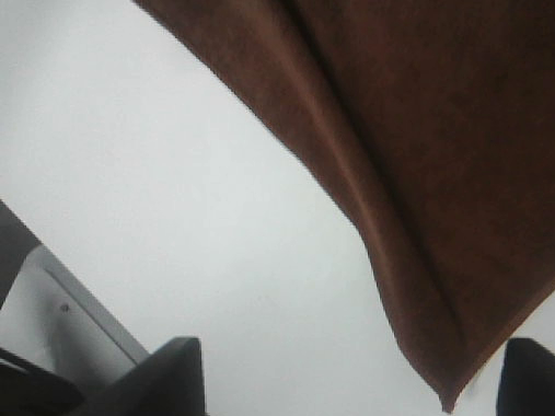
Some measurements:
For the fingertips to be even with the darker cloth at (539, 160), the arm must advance 0.106 meters.
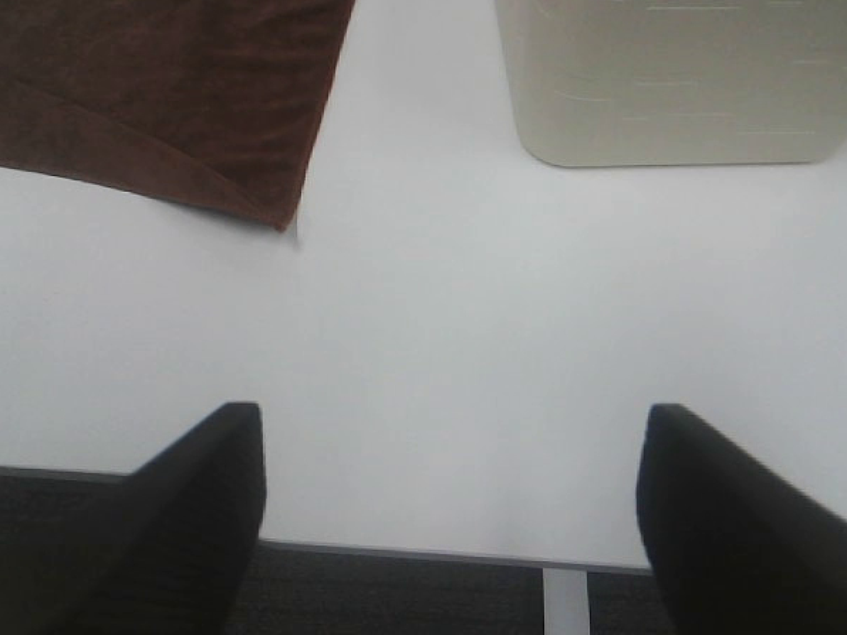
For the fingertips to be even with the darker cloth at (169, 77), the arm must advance 0.385 meters.
